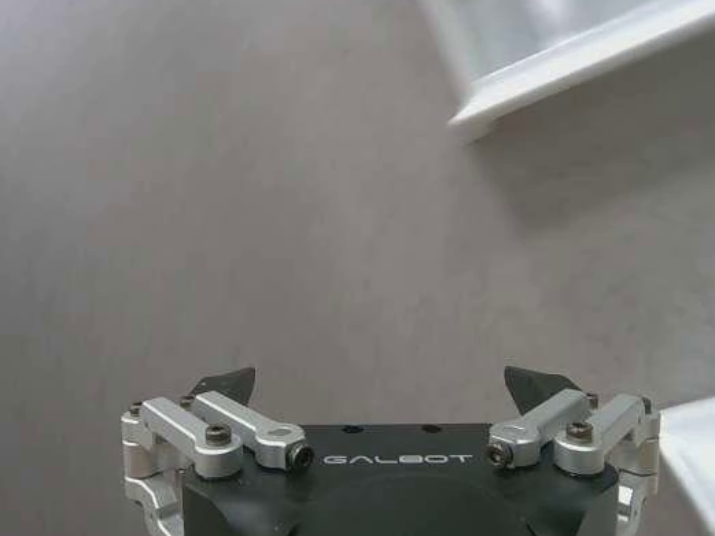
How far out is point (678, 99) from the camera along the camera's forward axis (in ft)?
0.198

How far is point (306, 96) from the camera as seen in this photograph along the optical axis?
7.0 cm

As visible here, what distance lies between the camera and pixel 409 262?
0.069m

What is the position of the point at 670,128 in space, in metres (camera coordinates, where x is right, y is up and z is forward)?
(0.036, 0.016, 0.061)

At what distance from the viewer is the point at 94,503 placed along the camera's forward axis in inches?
3.21

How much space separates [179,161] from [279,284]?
0.074 ft

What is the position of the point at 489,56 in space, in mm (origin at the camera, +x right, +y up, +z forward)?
(16, 26, 65)

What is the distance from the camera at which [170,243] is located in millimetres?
76

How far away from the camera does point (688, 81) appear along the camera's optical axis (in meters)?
0.060

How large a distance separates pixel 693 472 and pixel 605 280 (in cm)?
2.4

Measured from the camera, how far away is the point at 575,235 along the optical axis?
0.211 ft

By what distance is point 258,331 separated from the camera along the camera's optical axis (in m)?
0.074

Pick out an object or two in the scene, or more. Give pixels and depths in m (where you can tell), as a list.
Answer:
- cabinet [556,70]
- grey wall [187,165]: 0.074 m
